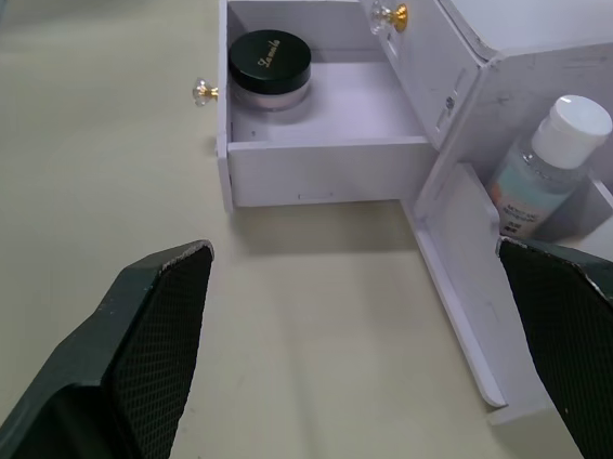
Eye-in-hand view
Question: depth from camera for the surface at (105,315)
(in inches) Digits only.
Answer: 2.6

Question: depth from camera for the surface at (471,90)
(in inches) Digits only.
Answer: 6.9

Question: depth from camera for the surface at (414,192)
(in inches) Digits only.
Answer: 9.8

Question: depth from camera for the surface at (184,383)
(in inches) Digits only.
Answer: 3.3

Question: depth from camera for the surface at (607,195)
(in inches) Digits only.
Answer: 6.9

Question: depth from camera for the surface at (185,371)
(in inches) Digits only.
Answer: 3.3

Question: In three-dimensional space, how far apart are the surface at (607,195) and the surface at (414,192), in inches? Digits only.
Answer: 3.9

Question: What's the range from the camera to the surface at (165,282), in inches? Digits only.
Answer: 2.9

